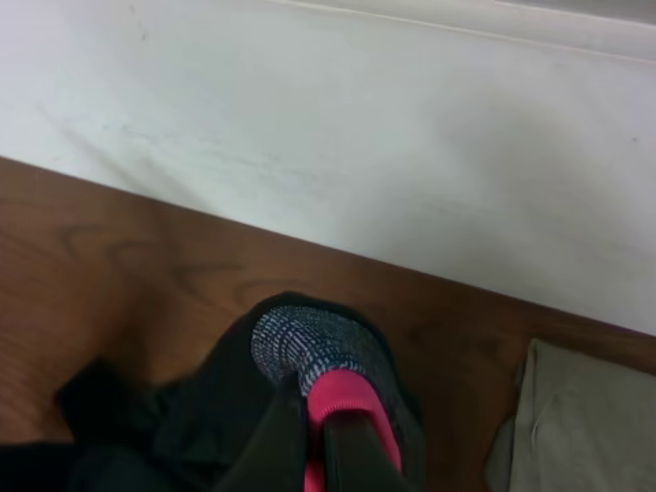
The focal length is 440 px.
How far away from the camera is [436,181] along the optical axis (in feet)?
1.560

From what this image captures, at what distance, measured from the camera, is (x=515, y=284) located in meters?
0.579

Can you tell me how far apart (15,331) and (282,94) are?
18.66 inches

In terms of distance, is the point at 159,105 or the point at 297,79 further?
the point at 159,105

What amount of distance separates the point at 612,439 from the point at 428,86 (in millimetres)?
404

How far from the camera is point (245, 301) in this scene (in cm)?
60.0

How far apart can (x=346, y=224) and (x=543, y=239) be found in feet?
0.772

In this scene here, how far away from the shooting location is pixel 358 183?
518mm

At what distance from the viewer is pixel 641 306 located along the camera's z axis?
21.03 inches

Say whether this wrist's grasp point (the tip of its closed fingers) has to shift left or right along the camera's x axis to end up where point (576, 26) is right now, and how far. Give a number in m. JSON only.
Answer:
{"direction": "right", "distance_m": 0.179}

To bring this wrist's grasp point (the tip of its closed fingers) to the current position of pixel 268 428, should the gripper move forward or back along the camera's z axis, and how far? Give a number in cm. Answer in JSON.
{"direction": "back", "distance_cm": 2.7}

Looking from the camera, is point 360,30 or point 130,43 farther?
point 130,43

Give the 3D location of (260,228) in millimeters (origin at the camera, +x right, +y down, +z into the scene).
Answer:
(-102, -26, 666)

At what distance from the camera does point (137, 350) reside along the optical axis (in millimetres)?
562

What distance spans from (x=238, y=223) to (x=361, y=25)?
1.241ft

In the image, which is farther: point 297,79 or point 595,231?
point 595,231

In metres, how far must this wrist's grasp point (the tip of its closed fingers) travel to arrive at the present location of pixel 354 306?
0.504

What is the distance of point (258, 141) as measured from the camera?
0.513 m

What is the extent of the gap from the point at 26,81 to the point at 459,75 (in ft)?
1.767

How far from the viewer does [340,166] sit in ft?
1.656

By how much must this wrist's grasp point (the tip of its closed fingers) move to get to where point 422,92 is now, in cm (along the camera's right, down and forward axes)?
(8.7, -17.1, 30.1)

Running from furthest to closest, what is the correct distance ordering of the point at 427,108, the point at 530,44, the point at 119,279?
the point at 119,279
the point at 427,108
the point at 530,44

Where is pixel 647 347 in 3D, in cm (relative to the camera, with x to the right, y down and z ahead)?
(40.0, 12.8, 56.3)

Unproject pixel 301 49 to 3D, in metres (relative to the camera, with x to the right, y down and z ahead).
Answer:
(-0.024, -0.177, 0.398)

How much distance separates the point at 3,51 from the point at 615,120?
66.5 cm

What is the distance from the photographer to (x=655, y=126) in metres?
0.354

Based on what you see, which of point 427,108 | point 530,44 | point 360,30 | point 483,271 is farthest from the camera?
point 483,271
